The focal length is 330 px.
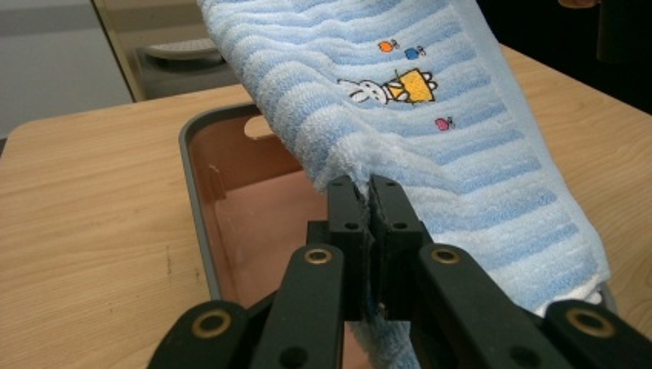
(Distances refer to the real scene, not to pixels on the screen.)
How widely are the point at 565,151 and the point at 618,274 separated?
17.7 centimetres

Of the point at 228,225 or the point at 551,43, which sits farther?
the point at 551,43

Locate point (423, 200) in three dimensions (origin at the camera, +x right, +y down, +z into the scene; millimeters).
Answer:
(43, 7, 146)

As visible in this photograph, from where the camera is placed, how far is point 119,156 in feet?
1.214

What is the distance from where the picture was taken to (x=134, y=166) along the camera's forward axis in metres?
0.358

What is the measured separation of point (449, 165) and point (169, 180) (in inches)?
11.21

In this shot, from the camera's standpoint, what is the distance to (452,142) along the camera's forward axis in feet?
0.579

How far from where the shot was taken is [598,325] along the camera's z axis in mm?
54

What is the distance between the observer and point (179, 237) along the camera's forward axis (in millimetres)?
294

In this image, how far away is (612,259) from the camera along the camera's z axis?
0.959 feet

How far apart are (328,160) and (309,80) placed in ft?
0.147

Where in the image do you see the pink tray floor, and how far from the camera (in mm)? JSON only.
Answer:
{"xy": [254, 231], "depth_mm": 299}

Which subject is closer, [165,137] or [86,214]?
[86,214]

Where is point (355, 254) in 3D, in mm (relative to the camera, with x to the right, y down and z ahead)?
(7, 17, 80)

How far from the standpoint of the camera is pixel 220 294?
166 mm

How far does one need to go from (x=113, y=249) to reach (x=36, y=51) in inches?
46.53

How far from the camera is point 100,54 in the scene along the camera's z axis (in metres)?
1.153

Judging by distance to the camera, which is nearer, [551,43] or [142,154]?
[142,154]
